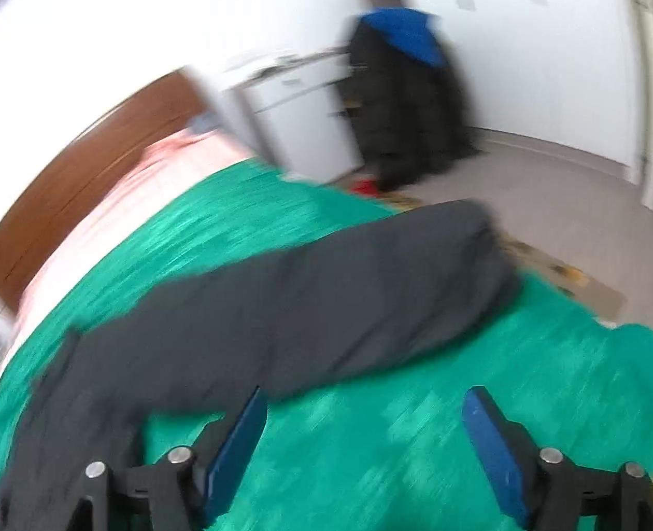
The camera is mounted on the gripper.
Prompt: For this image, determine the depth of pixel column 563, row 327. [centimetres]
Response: 18.9 cm

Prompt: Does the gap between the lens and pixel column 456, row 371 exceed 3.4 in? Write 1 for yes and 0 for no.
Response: 1

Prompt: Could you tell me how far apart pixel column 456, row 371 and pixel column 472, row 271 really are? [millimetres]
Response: 77 mm

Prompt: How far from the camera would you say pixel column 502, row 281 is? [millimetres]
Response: 214 mm

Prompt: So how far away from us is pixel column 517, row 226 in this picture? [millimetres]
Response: 1139 mm

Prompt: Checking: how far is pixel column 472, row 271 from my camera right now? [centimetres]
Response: 22.5 cm

